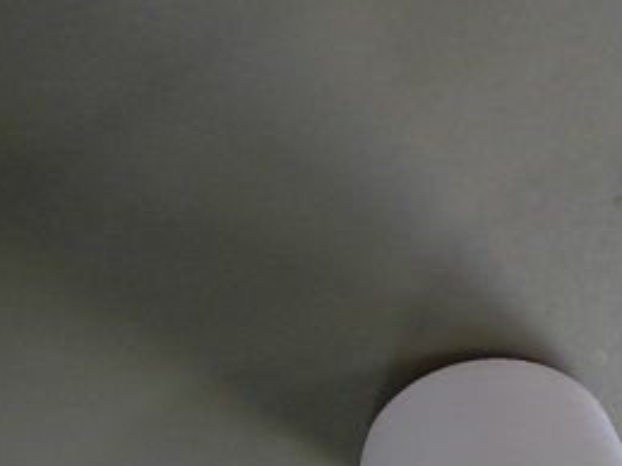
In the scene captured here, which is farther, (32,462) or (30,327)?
(32,462)

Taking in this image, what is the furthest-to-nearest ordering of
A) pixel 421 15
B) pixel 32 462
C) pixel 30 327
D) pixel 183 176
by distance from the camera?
pixel 32 462 → pixel 30 327 → pixel 183 176 → pixel 421 15

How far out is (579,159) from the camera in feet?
0.702

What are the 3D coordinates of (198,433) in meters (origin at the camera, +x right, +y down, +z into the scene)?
(-0.025, 0.045, 0.257)

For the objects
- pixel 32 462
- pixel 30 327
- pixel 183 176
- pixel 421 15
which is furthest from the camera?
pixel 32 462

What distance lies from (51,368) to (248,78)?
82mm

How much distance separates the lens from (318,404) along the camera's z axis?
9.92 inches

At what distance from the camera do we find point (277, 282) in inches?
9.15

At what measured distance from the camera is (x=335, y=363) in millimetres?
245

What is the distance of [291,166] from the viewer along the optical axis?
0.711ft

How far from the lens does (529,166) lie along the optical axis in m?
0.215

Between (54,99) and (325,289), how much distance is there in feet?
0.213

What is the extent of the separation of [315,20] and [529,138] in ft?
0.155

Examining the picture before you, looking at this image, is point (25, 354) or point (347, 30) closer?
point (347, 30)

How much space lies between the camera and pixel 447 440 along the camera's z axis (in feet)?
0.723

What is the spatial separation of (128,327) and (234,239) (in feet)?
0.104

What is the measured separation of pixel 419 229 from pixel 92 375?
3.06 inches

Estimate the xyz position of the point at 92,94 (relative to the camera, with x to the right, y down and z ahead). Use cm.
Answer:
(-3.9, -2.5, 20.9)

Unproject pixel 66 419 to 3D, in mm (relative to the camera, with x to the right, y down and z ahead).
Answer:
(-52, 40, 255)

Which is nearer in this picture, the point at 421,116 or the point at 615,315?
the point at 421,116

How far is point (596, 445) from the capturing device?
221 millimetres

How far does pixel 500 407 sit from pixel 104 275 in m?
0.084

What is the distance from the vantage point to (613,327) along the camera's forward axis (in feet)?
0.781
